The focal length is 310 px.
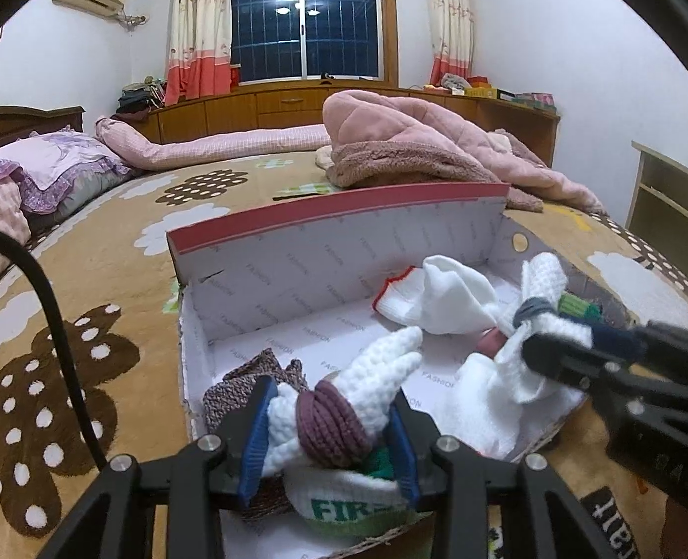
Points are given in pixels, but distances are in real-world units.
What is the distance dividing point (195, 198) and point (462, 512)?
24.67 inches

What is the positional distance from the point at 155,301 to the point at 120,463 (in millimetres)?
234

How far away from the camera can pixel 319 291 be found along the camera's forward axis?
21.4cm

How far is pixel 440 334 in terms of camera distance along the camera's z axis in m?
0.186

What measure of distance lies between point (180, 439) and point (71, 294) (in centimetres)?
30.5

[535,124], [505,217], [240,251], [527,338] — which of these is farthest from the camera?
[535,124]

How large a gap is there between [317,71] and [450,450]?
2.940 meters

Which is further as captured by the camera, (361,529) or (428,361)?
(428,361)

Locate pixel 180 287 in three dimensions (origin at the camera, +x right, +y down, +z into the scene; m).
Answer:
(-0.100, 0.003, 0.167)

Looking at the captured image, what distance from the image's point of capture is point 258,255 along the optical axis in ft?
0.599

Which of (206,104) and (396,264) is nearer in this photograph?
(396,264)

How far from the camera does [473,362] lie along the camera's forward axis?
0.485 ft

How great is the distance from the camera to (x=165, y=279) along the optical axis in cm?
28.7

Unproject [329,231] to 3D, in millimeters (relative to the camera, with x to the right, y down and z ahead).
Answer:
(-9, -31, 192)

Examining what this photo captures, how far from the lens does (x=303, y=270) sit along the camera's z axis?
0.200 meters

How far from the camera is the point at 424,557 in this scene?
0.286ft

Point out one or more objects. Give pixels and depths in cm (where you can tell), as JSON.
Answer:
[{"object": "maroon band", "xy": [333, 416]}, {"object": "open cardboard box", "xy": [338, 208], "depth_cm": 18.8}, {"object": "pink fleece robe", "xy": [412, 143], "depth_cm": 42.2}, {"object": "wooden shelf", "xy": [674, 204]}, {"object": "black cable", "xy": [55, 327]}]

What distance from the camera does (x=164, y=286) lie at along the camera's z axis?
27.2cm
